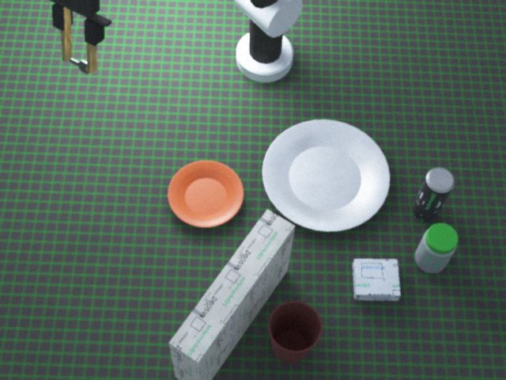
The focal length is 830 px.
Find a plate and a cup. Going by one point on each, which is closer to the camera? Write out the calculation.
Plate: at (326, 175), depth ≈ 166.6 cm
Cup: at (294, 331), depth ≈ 151.2 cm
Comparison: 151.2 < 166.6
Closer: cup
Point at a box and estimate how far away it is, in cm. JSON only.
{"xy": [232, 300], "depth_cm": 133.1}
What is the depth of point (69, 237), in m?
1.59
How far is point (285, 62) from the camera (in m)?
1.76
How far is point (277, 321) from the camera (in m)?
1.46
